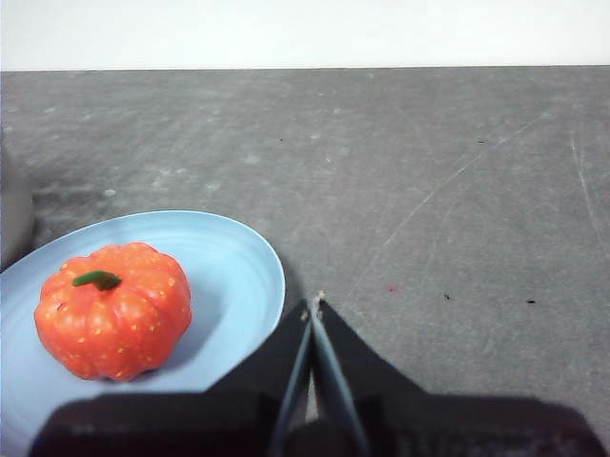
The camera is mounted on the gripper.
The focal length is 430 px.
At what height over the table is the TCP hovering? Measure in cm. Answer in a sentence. I'd estimate 11.3 cm.
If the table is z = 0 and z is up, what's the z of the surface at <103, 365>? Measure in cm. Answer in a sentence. It's 2.9 cm up.
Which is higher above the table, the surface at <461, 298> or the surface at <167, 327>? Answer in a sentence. The surface at <167, 327> is higher.
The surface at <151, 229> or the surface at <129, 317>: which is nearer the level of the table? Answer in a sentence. The surface at <151, 229> is lower.
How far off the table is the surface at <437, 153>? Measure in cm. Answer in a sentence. Its height is 0.0 cm.
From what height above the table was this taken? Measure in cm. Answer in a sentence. It's 21.3 cm up.
